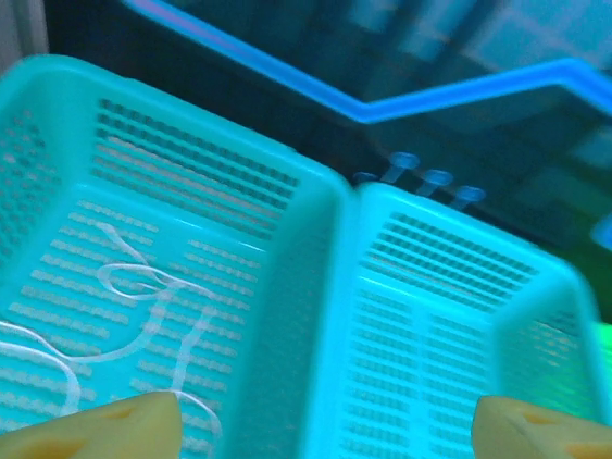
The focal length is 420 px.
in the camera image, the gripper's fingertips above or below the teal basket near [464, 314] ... below
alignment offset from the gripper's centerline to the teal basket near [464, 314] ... 15.7 cm to the right; 20.1 cm down
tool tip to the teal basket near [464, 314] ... 42.3 cm
